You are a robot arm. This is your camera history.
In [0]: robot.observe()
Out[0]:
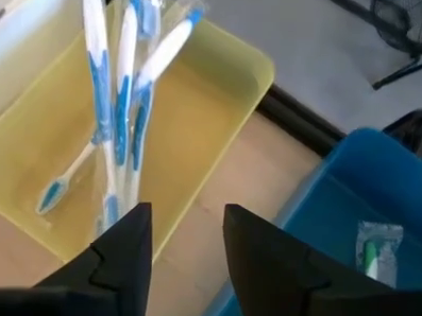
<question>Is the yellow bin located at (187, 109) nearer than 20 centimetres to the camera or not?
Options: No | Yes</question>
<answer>No</answer>
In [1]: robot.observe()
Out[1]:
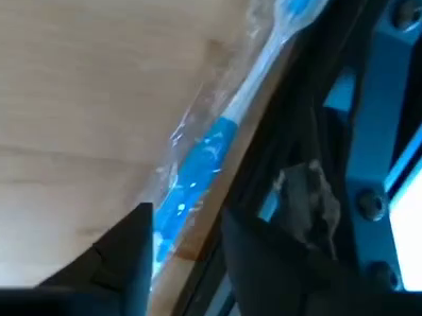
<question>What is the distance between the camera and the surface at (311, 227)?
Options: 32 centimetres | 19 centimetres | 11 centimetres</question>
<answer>11 centimetres</answer>
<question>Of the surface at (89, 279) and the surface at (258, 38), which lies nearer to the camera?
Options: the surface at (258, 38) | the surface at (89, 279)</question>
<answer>the surface at (89, 279)</answer>
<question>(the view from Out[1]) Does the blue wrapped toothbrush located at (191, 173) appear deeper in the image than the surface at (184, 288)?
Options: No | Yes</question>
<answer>No</answer>
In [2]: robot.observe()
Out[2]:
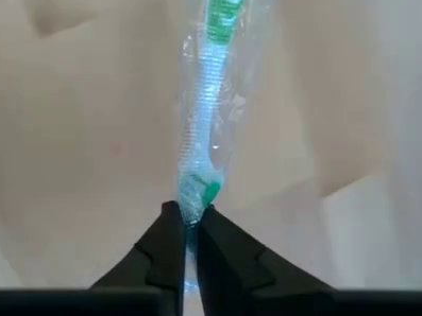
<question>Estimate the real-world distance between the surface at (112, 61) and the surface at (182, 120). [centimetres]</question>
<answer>4 centimetres</answer>
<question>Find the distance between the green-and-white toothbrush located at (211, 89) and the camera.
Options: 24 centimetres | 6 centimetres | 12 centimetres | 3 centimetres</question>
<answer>12 centimetres</answer>
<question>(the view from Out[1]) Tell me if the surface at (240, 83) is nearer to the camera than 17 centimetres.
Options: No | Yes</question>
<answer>Yes</answer>
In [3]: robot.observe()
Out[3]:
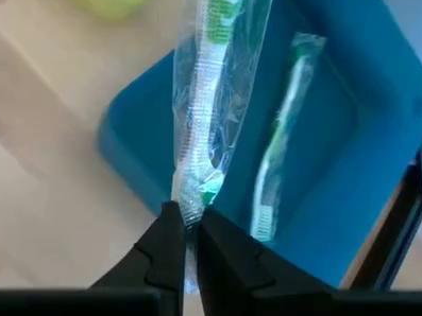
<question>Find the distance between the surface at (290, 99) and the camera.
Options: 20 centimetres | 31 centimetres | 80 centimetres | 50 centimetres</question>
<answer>31 centimetres</answer>
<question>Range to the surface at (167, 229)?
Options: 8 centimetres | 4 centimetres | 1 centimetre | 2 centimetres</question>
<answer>8 centimetres</answer>
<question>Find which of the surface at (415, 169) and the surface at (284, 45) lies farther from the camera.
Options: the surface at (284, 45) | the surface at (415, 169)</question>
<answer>the surface at (415, 169)</answer>
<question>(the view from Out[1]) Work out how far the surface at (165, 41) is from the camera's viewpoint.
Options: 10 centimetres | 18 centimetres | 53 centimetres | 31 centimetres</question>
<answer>10 centimetres</answer>
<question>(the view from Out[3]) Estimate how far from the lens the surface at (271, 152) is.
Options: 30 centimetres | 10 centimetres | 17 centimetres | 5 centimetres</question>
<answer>30 centimetres</answer>
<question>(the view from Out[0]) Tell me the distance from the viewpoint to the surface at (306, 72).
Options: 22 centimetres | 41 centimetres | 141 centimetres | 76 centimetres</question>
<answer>141 centimetres</answer>
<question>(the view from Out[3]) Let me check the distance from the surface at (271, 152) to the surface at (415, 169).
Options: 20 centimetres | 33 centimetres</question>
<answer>20 centimetres</answer>
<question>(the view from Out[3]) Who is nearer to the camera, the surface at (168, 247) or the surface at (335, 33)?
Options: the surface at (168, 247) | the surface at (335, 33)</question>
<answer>the surface at (168, 247)</answer>
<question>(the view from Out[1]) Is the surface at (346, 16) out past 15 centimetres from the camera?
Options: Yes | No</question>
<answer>No</answer>
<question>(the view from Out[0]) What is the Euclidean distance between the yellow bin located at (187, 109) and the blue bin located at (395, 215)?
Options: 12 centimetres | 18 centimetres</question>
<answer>18 centimetres</answer>
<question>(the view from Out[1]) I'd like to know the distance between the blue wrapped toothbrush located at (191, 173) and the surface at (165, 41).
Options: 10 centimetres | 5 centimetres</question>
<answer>5 centimetres</answer>
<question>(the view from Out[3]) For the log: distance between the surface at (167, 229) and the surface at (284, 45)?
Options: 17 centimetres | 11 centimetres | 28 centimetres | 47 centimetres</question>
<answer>28 centimetres</answer>
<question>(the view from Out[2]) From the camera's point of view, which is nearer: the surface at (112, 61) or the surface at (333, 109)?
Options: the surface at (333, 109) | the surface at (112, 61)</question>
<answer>the surface at (112, 61)</answer>
